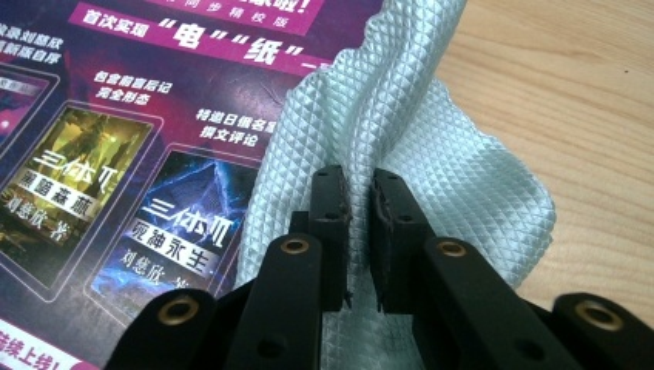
<question>I wonder if the spot at 434,188 is further away from the camera than the cover at 116,116.</question>
<answer>no</answer>
<question>Give an estimate of the distance between the cloth at 454,154 and the spot at 343,287. (in centimeters) Just the number.</question>
<answer>5.6</answer>
<question>is the spot at 343,278 more distant from the lens than the spot at 568,267</question>
<answer>no</answer>
<question>For the spot at 87,195 and the spot at 343,287, whose distance to the camera is larger?</question>
<answer>spot at 87,195</answer>
<question>How long would a straight line from the cover at 116,116 to the spot at 568,267 be, in centimeters? Just the number.</question>
<answer>17.1</answer>
